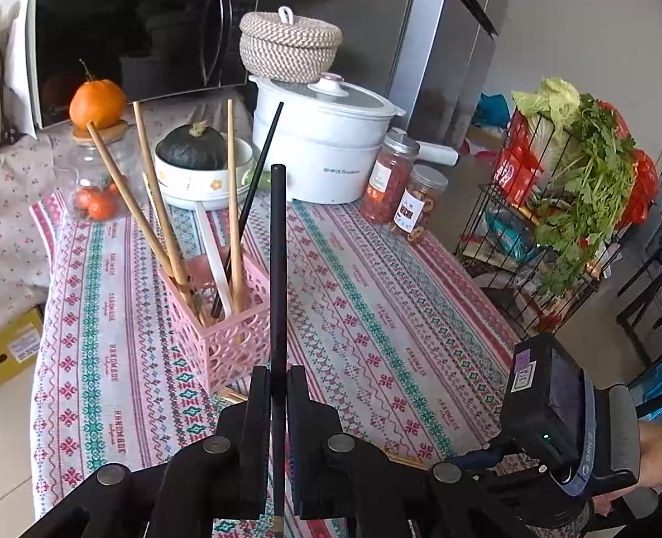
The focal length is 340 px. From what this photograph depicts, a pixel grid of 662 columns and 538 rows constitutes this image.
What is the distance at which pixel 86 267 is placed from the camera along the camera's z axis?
34.2cm

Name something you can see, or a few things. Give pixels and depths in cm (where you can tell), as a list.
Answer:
- white cooker (322, 141): 48.1 cm
- squash (200, 163): 43.8 cm
- pink utensil basket (215, 328): 22.5 cm
- microwave (138, 41): 41.9 cm
- vegetable rack (563, 203)
- black chopstick (277, 269): 13.7 cm

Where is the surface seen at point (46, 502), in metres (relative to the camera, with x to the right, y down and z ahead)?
(-0.217, 0.185, 0.150)

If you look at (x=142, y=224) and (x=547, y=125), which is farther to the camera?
(x=547, y=125)

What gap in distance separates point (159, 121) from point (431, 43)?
1.944 feet

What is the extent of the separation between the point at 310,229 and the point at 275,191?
0.370 metres

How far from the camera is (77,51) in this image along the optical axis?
333 millimetres

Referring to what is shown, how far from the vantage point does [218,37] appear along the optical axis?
546 mm

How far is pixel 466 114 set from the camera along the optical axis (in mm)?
1271

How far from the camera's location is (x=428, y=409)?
331 millimetres

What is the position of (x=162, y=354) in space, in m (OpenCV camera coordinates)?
(-0.164, 0.084, 0.299)

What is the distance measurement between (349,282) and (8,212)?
581mm

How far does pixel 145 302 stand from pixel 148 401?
12.0cm

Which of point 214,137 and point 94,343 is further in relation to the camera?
point 214,137

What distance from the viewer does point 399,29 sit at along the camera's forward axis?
0.610 m

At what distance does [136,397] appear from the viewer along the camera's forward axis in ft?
0.840

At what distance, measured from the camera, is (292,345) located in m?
0.352
